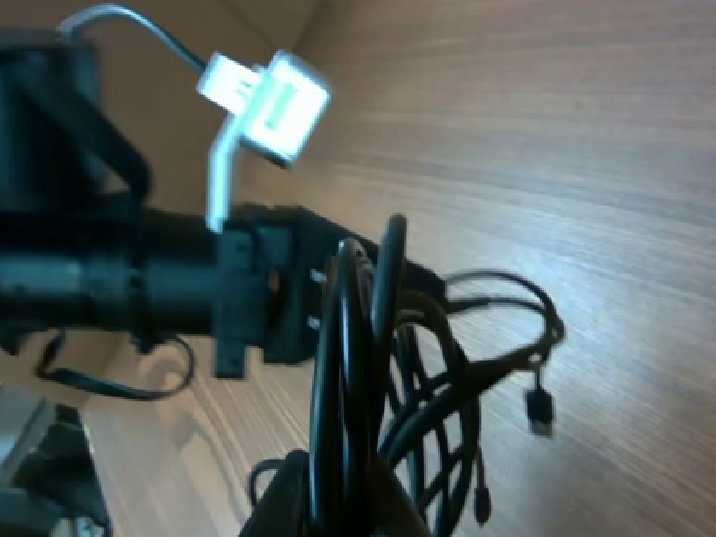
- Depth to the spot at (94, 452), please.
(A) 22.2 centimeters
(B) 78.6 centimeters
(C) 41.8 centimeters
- B
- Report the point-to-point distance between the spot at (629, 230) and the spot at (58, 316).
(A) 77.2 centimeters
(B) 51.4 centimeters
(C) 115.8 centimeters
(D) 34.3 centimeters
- D
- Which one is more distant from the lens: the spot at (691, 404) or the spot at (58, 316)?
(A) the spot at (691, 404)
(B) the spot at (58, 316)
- A
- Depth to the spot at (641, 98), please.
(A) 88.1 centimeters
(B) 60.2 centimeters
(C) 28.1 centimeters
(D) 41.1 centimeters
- D
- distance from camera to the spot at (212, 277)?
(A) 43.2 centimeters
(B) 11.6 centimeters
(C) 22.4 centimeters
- C
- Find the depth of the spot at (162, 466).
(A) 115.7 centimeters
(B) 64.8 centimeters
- B
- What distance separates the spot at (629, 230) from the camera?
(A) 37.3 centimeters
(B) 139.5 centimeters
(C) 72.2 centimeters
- A
